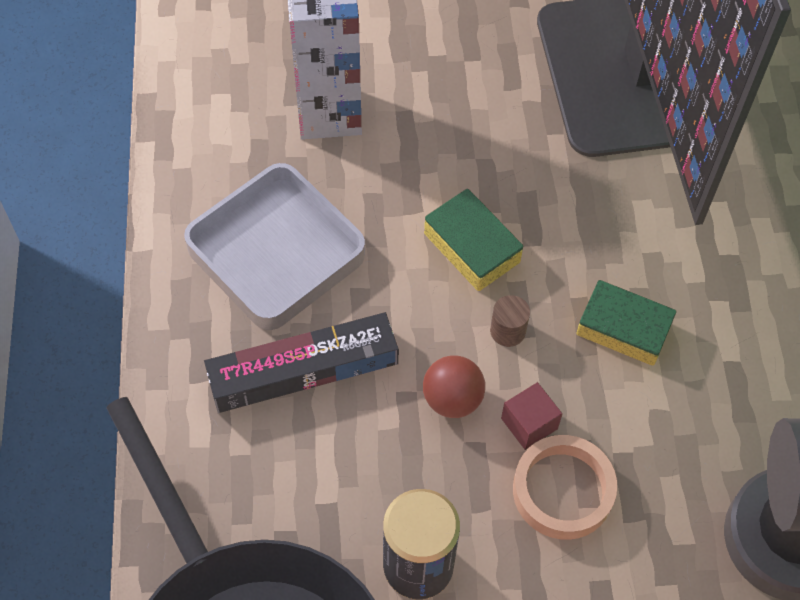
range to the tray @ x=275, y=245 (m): 1.37
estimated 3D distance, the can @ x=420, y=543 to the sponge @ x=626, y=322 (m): 0.35
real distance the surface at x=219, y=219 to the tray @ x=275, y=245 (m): 0.07
